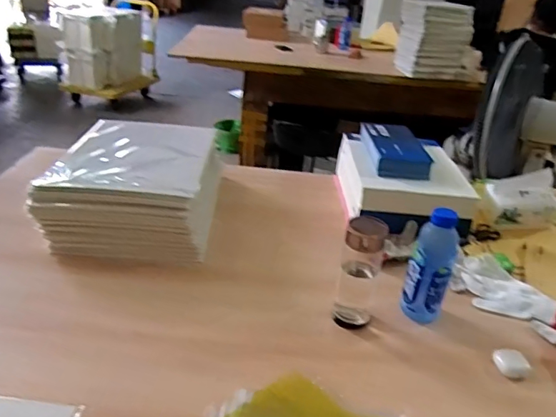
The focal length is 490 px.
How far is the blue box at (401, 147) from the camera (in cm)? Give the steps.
Edges: (361, 123), (429, 178)
True size ≈ 21.2 cm
Size in pixels = sqrt((429 - 361)^2 + (178 - 123)^2) = 87 px
Distance from the camera = focal length * true size / size in pixels = 490 * 21.2 / 87 = 119.4 cm
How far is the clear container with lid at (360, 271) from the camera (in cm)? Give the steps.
Edges: (370, 216), (346, 327)
True size ≈ 18.8 cm
Size in pixels = sqrt((370 - 346)^2 + (327 - 216)^2) = 114 px
Distance from the camera = focal length * true size / size in pixels = 490 * 18.8 / 114 = 80.8 cm
